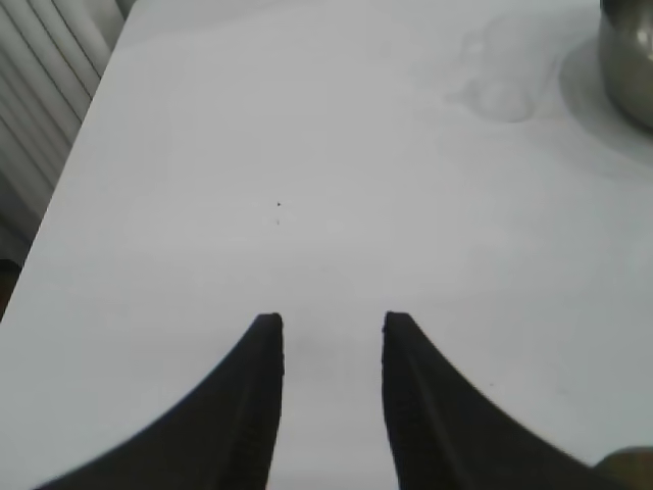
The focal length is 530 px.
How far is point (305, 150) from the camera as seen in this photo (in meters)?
0.48

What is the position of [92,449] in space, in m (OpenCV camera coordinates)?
(-0.151, 0.137, 0.334)

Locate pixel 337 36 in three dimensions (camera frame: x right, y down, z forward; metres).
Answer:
(0.005, -0.215, 0.581)

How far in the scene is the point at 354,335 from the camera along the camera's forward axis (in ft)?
1.22

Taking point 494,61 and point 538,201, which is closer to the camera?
point 538,201

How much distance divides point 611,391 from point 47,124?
58.8 centimetres

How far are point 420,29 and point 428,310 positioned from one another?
1.135ft

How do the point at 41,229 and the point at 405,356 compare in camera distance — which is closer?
the point at 405,356

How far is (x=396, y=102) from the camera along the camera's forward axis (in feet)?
1.69

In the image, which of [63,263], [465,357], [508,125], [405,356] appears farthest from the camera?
[508,125]

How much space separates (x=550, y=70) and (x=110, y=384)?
483mm

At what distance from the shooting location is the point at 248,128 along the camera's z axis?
50.1cm

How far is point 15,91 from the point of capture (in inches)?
21.13

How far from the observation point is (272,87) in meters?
0.54

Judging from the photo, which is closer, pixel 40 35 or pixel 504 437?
pixel 504 437

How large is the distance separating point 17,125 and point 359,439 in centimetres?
46.6

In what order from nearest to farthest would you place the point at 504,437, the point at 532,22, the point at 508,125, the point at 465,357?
1. the point at 504,437
2. the point at 465,357
3. the point at 508,125
4. the point at 532,22

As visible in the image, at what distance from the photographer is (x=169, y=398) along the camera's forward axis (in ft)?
1.15

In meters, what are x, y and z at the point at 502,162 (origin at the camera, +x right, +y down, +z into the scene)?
(0.148, -0.060, 0.461)

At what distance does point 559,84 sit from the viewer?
0.52 metres

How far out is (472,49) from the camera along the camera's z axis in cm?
55.5

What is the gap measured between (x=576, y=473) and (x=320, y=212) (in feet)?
1.24

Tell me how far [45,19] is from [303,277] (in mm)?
408
